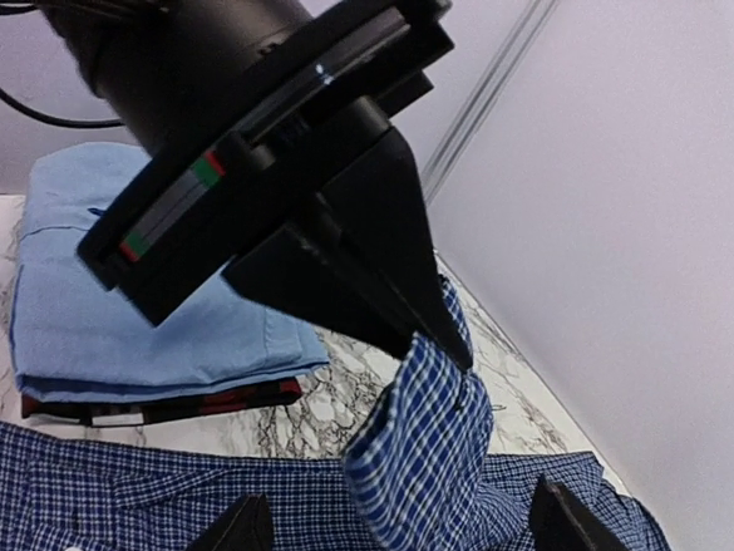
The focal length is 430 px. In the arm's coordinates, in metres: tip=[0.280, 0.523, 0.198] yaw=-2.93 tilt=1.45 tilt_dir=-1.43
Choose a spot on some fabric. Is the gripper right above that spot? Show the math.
Fabric: pixel (269, 394)
Going straight down, the gripper lands at: (396, 517)
Offset right in the image ≈ -0.017 m
Offset up in the image ≈ 0.178 m
Image right, in the arm's axes = (cos(yaw), sin(yaw)) = (cos(-2.93), sin(-2.93)) = (-0.978, -0.210)
Image up, in the arm's axes = (-sin(yaw), cos(yaw)) = (0.210, -0.978)
Move = offset right × image right + offset up × image up = -0.017 × (-0.978, -0.210) + 0.178 × (0.210, -0.978) = (0.054, -0.171) m
Target = tip + move = (0.280, 0.523) + (0.054, -0.171) = (0.334, 0.352) m
Length of the move = √(0.054² + (-0.171)²) = 0.179 m
Lined up (within 0.02 m)? 0.179 ≥ 0.02, so no
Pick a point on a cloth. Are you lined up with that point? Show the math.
Cloth: pixel (84, 348)
Going straight down, the gripper lands at: (396, 517)
Offset right in the image ≈ -0.139 m
Offset up in the image ≈ 0.110 m
Image right, in the arm's axes = (cos(yaw), sin(yaw)) = (cos(-2.93), sin(-2.93)) = (-0.978, -0.210)
Image up, in the arm's axes = (-sin(yaw), cos(yaw)) = (0.210, -0.978)
Move = offset right × image right + offset up × image up = -0.139 × (-0.978, -0.210) + 0.110 × (0.210, -0.978) = (0.159, -0.078) m
Target = tip + move = (0.280, 0.523) + (0.159, -0.078) = (0.439, 0.445) m
Length of the move = √(0.159² + (-0.078)²) = 0.177 m
Lined up (within 0.02 m)? 0.177 ≥ 0.02, so no
